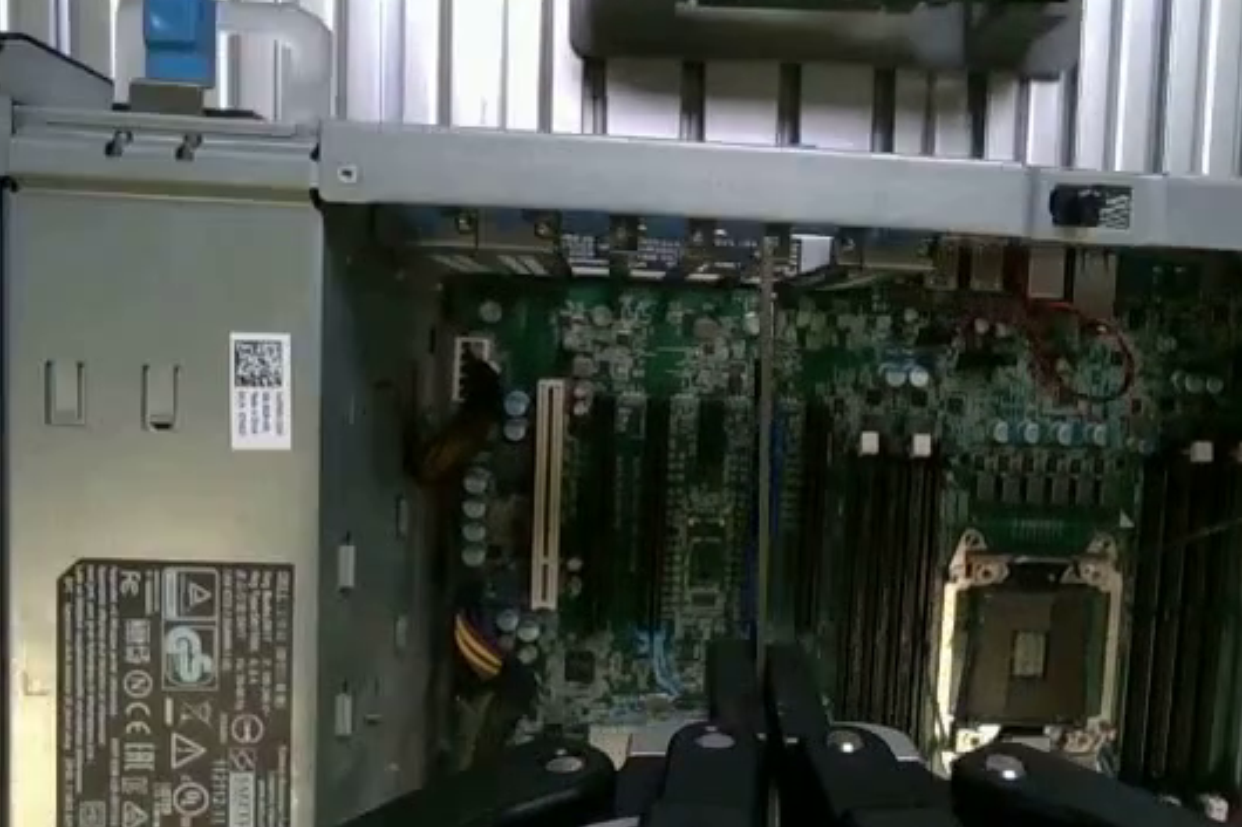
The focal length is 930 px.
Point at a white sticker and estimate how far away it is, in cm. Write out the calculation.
Location: (258, 354)
Opposite edges: (261, 333), (261, 448)
Size in the image = 448 - 333 = 115 px
Physical size ≈ 2.5 cm
Distance = focal length · physical size / size in the image = 930 · 2.5 / 115 = 20.2 cm
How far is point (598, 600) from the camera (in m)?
0.36
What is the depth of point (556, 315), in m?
0.35
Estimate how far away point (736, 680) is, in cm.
13.1
